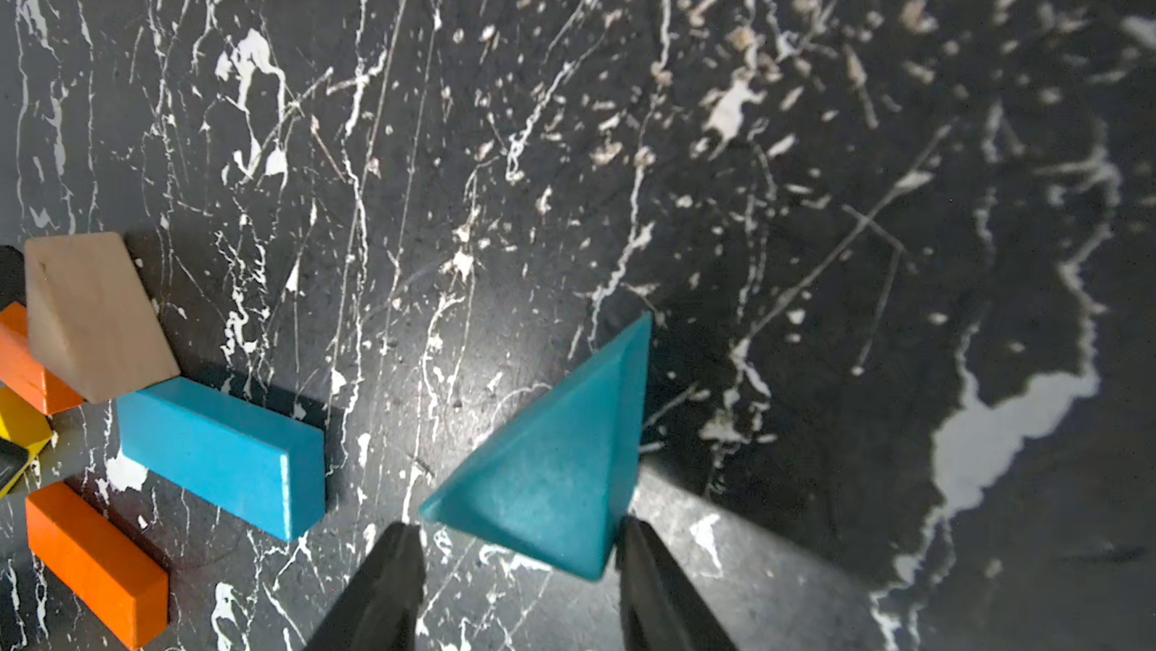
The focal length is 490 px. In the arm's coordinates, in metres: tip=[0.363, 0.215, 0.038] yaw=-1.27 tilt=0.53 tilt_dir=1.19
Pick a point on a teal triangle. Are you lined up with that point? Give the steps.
Teal triangle: at (551, 469)
Spot straight below the gripper: (571, 473)
Error right in the picture: about 0.008 m (as if seen from straight overhead; perspective puts the point's pixel left of the landing spot)
Error up in the picture: about 0.020 m
Picture right, in the arm's axes = (cos(yaw), sin(yaw)) = (cos(-1.27), sin(-1.27)) = (0.296, -0.955)
Picture up, in the arm's axes = (-sin(yaw), cos(yaw)) = (0.955, 0.296)
Move = error right * picture right + error up * picture up = 0.008 * (0.296, -0.955) + 0.020 * (0.955, 0.296) = (0.021, -0.002) m
New position = tip + move = (0.363, 0.215) + (0.021, -0.002) = (0.384, 0.213) m
Length of the move = sqrt(0.021^2 + (-0.002)^2) = 0.021 m
Lined up (within 0.02 m)? 0.021 >= 0.02, so no
